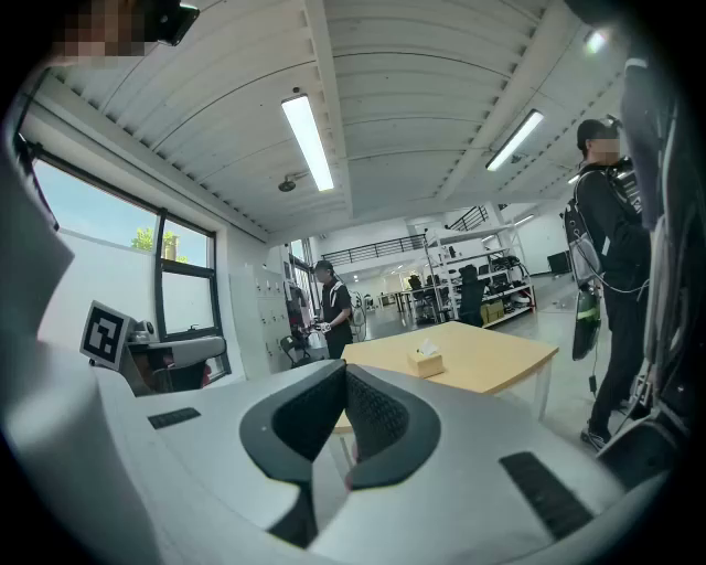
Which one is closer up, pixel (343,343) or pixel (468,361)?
pixel (468,361)
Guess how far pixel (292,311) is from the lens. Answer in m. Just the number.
3.41
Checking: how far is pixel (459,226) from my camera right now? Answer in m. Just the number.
5.80
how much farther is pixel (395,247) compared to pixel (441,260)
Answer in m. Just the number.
2.27
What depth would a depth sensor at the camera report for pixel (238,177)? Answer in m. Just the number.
1.67
